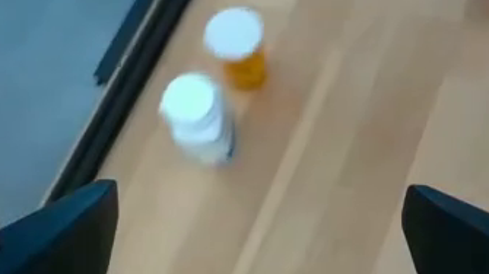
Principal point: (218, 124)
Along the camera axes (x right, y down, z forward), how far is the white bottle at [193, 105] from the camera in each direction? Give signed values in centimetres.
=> (-1.8, -1.3, 33.4)
